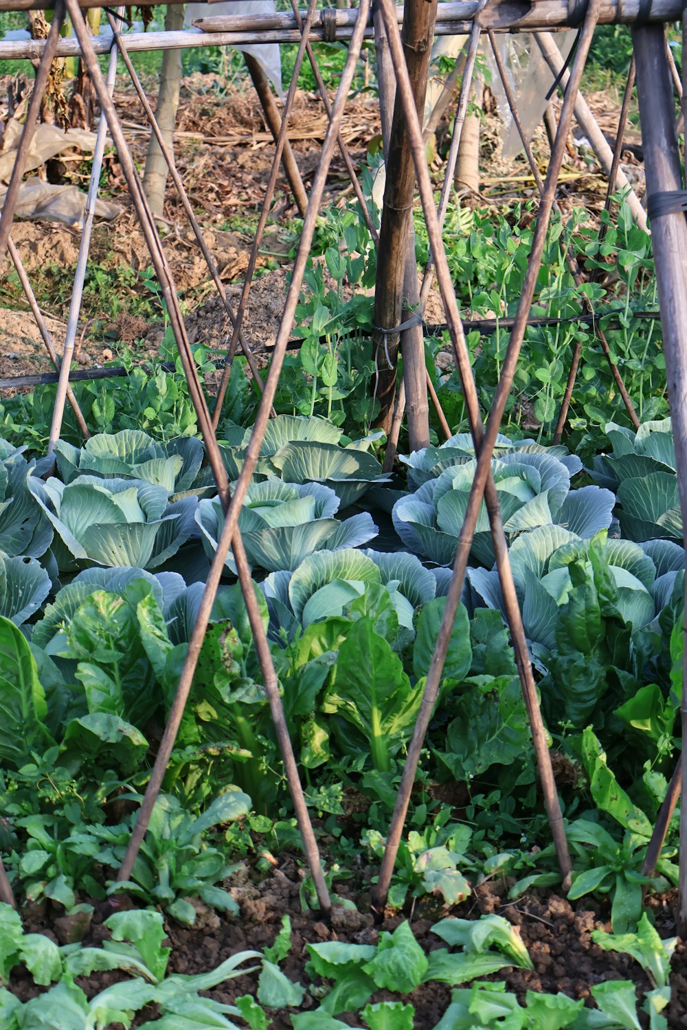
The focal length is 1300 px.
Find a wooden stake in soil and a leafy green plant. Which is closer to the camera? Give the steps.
Wooden stake in soil: pixel (569, 266), depth ≈ 377.6 cm
Leafy green plant: pixel (516, 496), depth ≈ 291.9 cm
Compare the depths: 291.9 < 377.6
Answer: leafy green plant
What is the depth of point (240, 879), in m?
2.424
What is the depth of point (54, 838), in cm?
239.5
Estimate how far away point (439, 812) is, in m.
2.501
